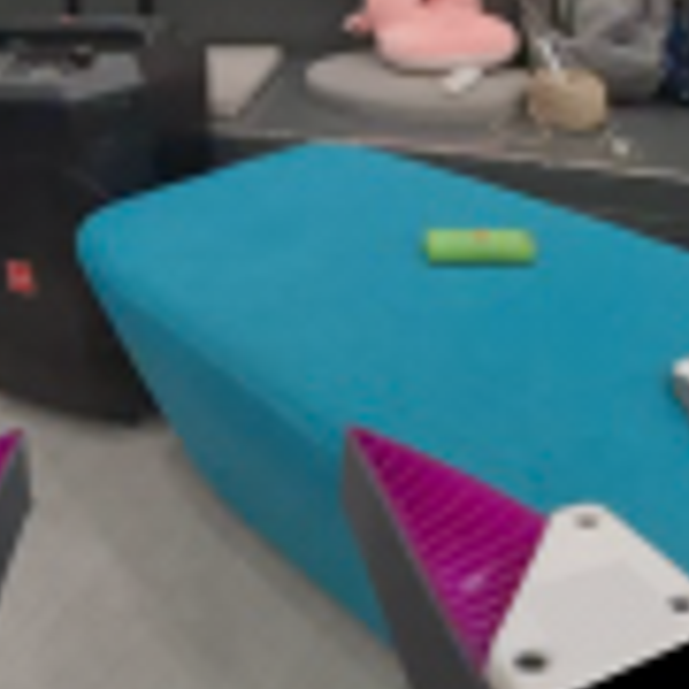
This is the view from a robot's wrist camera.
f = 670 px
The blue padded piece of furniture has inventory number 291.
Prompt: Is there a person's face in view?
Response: No, there is no face in view.

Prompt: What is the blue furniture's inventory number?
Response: 291

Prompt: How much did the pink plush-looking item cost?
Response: I can't tell its price from the photo.

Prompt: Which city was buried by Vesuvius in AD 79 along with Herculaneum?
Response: Pompeii

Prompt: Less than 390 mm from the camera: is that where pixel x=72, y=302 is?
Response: no

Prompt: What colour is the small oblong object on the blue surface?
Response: Bright green

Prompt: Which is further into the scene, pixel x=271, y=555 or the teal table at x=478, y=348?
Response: pixel x=271, y=555

